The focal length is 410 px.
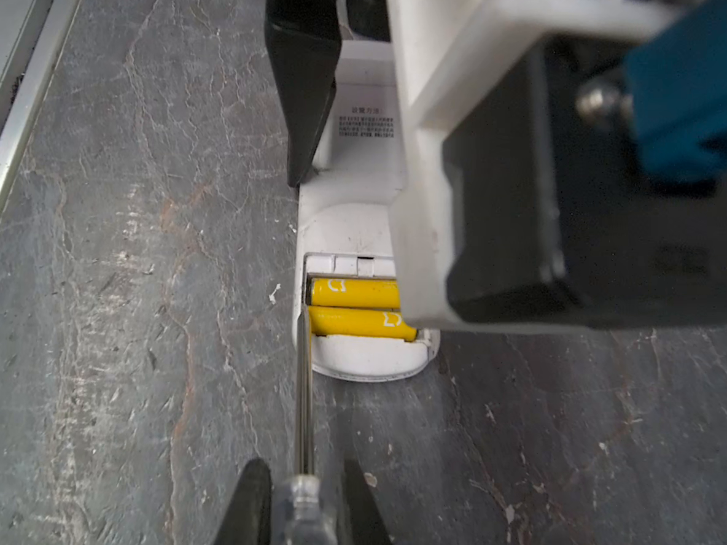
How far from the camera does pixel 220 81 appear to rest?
19.2 cm

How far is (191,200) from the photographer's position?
0.172 meters

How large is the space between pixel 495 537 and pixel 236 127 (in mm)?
191

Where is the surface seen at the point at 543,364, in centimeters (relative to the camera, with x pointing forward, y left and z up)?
(19.0, -7.4, -3.6)

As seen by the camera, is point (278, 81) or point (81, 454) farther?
point (81, 454)

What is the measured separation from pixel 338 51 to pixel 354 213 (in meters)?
0.069

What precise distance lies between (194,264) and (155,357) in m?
0.038

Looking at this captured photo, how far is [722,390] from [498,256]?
0.688 ft

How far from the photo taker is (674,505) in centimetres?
18.6

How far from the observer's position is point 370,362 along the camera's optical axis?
154mm

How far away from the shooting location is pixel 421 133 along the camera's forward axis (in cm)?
7.3

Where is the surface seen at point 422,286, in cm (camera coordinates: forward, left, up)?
(7.6, -1.0, -0.2)

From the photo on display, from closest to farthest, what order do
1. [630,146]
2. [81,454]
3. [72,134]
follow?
1. [630,146]
2. [81,454]
3. [72,134]

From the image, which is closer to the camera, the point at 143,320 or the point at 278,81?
the point at 278,81

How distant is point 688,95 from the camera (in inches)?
1.76

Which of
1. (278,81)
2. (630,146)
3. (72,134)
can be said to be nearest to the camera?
(630,146)

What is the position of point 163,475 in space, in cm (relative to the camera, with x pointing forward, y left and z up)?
(14.2, 7.2, -6.8)

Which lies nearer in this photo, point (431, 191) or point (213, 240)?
point (431, 191)

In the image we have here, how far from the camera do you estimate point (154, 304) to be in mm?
156

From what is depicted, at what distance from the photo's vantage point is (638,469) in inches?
7.36

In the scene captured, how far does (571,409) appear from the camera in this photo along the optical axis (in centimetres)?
18.7

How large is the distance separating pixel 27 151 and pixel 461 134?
189mm

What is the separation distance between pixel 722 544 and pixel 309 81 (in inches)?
8.84
